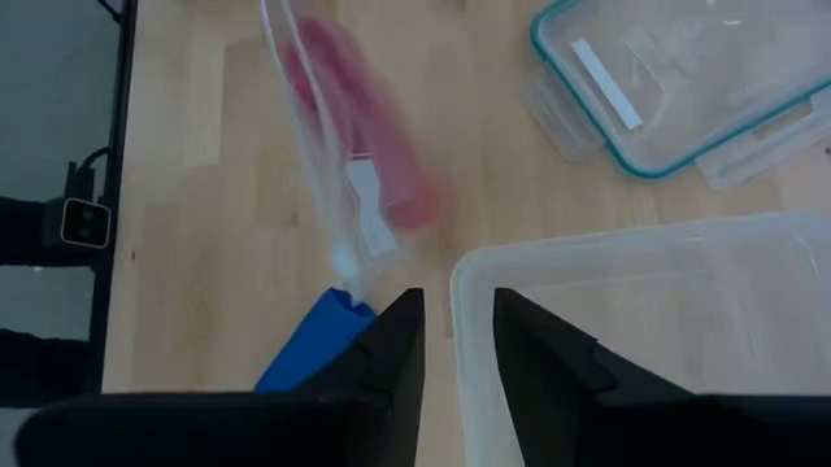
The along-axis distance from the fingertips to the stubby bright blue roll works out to 18 centimetres.
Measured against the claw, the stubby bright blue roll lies left.
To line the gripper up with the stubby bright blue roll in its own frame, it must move 12 centimetres down.
